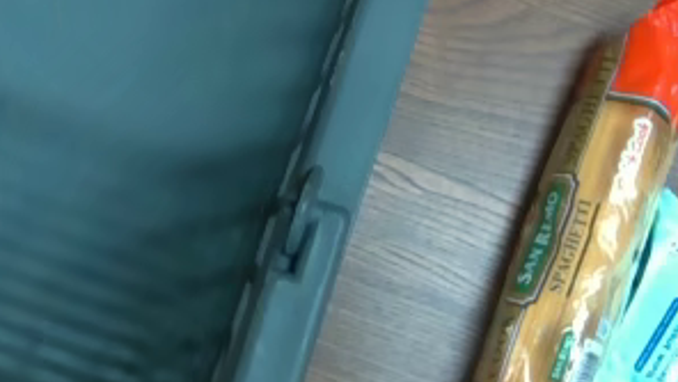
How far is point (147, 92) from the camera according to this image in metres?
0.432

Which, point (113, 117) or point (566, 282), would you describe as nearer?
point (566, 282)

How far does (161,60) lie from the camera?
434 mm

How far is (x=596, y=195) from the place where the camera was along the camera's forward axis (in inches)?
15.86

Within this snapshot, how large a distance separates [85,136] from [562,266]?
27.6 centimetres

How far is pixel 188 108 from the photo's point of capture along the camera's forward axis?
0.432 meters

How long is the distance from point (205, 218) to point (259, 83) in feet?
0.278

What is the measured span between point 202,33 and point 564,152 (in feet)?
0.726

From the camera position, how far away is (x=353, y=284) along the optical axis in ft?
1.473

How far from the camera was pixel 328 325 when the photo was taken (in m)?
0.446

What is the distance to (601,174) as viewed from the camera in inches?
15.94

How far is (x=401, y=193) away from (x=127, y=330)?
7.01 inches

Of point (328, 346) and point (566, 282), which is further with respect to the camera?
point (328, 346)

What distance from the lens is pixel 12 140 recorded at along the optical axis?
1.400ft

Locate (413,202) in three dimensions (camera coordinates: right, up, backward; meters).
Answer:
(0.045, -0.006, -0.456)

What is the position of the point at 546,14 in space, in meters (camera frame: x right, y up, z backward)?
(0.133, 0.113, -0.471)

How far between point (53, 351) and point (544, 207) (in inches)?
11.15

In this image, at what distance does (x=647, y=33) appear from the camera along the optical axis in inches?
16.02

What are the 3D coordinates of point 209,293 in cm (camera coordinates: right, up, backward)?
(-7.3, -5.8, -42.4)

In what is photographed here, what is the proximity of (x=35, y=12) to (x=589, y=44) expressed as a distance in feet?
1.124
